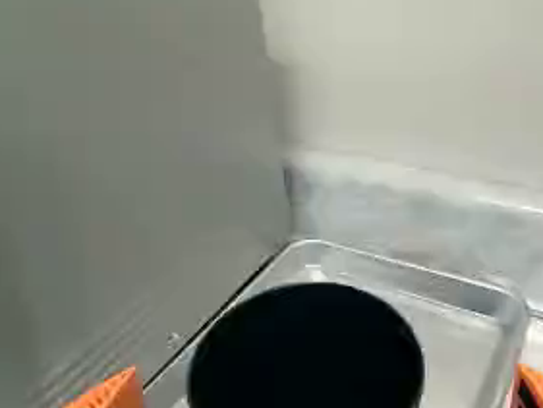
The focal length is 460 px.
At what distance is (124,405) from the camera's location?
0.538 feet

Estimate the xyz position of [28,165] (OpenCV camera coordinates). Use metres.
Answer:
(-0.119, -0.017, 0.248)

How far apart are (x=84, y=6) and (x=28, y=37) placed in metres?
0.035

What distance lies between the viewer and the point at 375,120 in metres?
0.437

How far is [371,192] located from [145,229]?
0.722ft

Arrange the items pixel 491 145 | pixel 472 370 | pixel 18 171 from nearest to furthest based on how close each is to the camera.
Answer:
pixel 18 171 < pixel 472 370 < pixel 491 145

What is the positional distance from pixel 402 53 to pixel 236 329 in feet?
0.963

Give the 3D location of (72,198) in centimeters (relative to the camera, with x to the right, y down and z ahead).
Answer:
(-10.8, -0.1, 27.1)

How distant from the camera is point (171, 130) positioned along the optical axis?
0.321 meters

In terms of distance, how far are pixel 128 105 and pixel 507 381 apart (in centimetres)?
31.1

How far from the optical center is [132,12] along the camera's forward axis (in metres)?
0.283

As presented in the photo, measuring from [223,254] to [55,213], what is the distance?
15.2cm

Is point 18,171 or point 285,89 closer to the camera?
point 18,171

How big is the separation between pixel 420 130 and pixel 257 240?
0.176 m

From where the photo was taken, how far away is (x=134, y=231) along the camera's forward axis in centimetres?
31.1

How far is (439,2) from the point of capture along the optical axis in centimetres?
35.9

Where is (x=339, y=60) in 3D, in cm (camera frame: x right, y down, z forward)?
(6.2, -12.4, 43.1)

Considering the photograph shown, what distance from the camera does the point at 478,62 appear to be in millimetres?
361

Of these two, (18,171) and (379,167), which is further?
(379,167)

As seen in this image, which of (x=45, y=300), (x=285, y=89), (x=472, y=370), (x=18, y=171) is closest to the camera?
(x=18, y=171)

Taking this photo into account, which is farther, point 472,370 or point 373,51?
point 373,51

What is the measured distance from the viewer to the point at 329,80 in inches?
17.53

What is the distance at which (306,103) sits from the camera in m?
0.473
